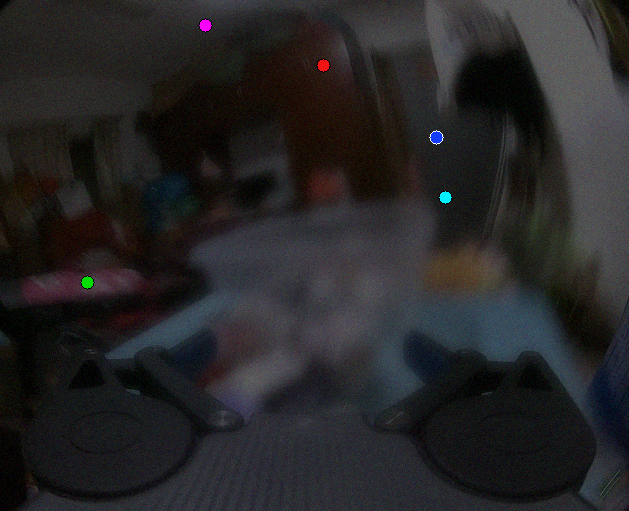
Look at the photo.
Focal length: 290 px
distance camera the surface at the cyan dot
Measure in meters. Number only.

2.40

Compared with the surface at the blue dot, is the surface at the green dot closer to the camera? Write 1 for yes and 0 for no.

1

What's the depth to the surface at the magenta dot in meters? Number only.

2.43

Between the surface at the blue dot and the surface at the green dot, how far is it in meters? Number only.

2.83

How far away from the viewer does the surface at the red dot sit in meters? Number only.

2.16

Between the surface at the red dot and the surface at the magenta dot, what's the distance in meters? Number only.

1.74

